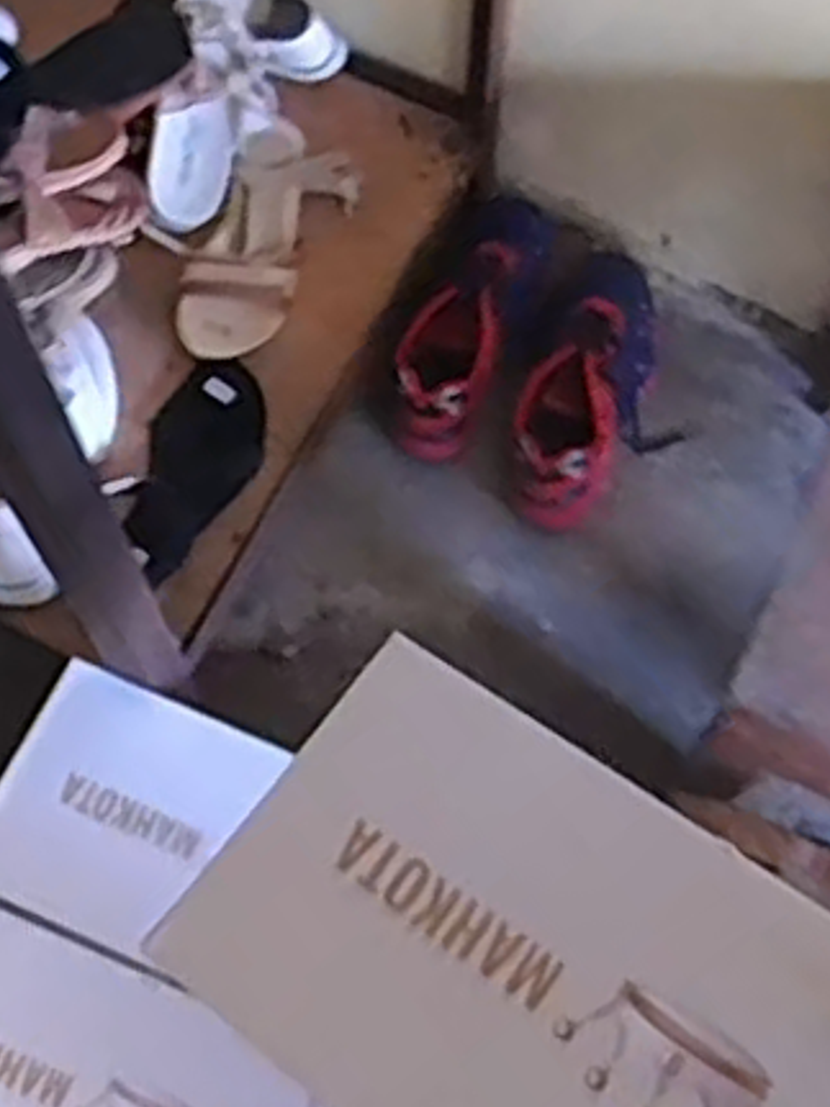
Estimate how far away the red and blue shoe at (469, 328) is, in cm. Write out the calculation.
Opposite edges: (524, 197), (404, 452)
True size across the view ≈ 25.3 cm
Apparent size = √((524 − 404)² + (452 − 197)²) = 282 px
Focal length ≈ 1450 px
Distance = focal length × true size / apparent size = 1450 × 25.3 / 282 = 130.1 cm
